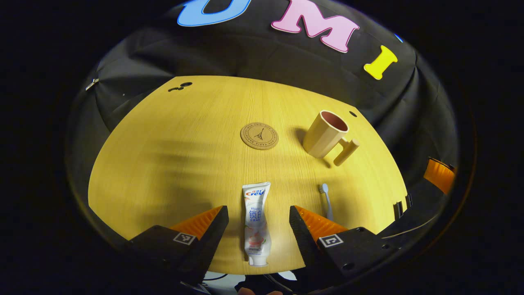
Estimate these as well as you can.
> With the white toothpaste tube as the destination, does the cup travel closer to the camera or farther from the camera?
Closer.
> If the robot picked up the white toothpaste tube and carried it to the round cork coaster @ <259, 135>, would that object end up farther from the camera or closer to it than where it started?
Farther.
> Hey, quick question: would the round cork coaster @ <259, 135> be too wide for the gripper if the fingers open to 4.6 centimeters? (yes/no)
Yes.
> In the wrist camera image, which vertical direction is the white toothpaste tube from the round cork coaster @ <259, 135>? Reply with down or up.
Down.
